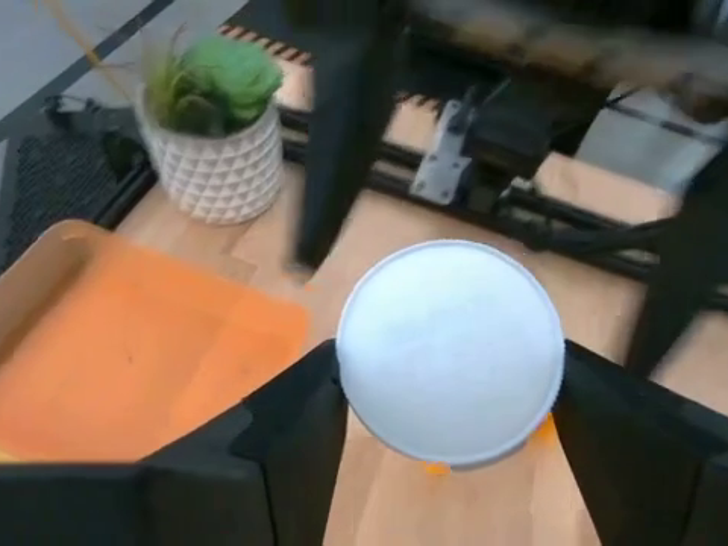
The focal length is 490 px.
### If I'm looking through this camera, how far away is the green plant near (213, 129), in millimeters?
460 mm.

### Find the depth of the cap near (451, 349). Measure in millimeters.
94 mm.

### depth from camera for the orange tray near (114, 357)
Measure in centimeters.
46.9 cm.

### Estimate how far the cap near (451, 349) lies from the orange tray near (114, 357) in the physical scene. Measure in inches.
17.8 in.

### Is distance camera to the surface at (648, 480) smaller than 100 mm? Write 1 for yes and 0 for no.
1

